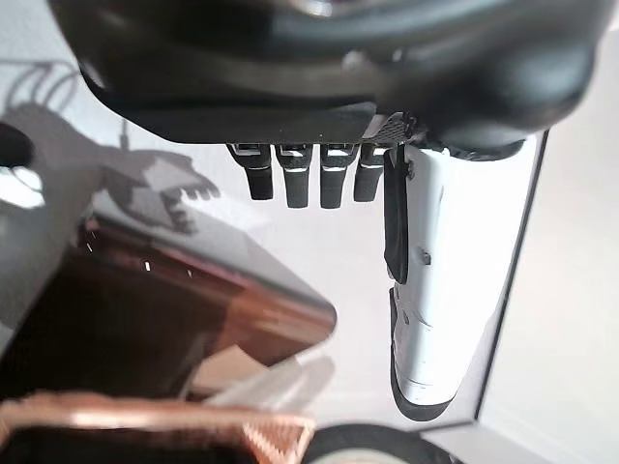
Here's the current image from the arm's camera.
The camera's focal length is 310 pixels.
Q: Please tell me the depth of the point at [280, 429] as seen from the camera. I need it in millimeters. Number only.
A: 352
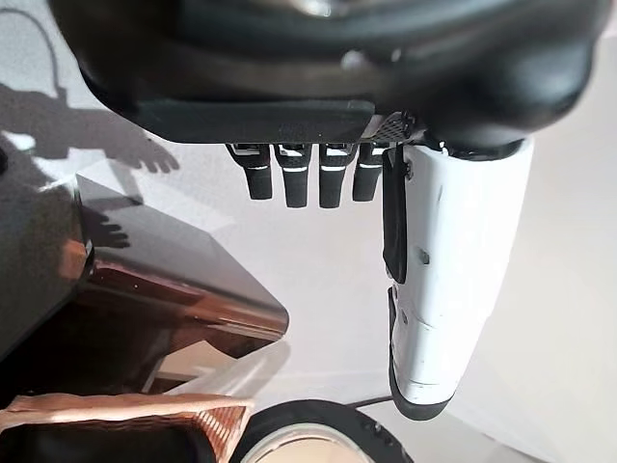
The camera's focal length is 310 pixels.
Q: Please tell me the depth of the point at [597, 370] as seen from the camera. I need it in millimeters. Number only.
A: 1118
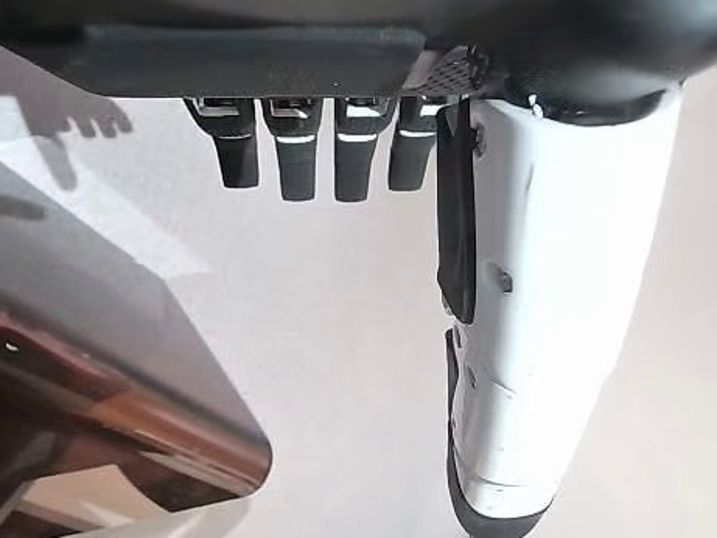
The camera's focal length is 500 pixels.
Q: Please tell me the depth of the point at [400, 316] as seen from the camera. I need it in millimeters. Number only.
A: 1129
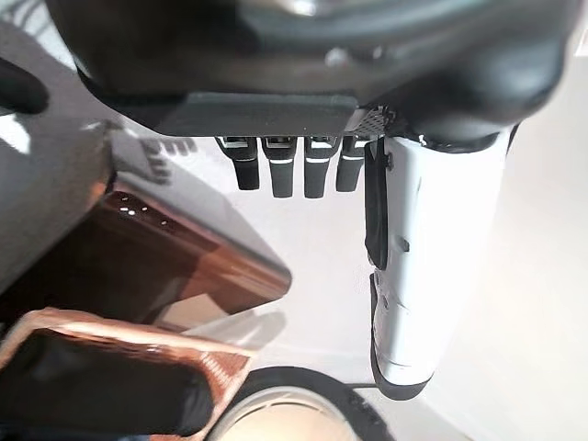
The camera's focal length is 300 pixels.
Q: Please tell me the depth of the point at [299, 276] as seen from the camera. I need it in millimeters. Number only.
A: 974
